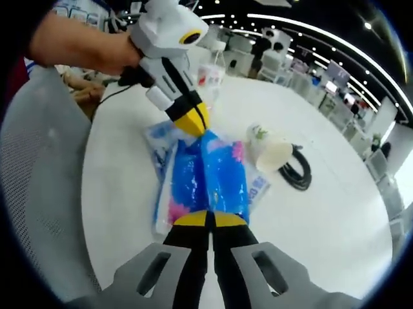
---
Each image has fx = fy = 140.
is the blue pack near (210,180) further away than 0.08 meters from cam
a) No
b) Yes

b)

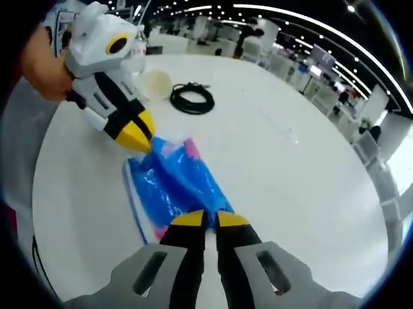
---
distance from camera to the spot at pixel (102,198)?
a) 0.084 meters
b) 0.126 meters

b)

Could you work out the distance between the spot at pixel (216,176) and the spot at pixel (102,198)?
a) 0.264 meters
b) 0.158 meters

b)

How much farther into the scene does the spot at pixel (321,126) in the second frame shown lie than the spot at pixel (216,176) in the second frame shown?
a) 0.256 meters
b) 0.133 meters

a)

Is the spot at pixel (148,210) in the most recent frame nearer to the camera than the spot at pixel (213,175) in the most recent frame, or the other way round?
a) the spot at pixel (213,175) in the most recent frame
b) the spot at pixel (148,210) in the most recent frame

b)

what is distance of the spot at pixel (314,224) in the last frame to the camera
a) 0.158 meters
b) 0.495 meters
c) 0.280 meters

a)

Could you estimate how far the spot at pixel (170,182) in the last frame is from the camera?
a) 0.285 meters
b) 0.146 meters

b)

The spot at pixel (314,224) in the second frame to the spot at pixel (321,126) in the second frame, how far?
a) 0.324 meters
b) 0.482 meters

b)

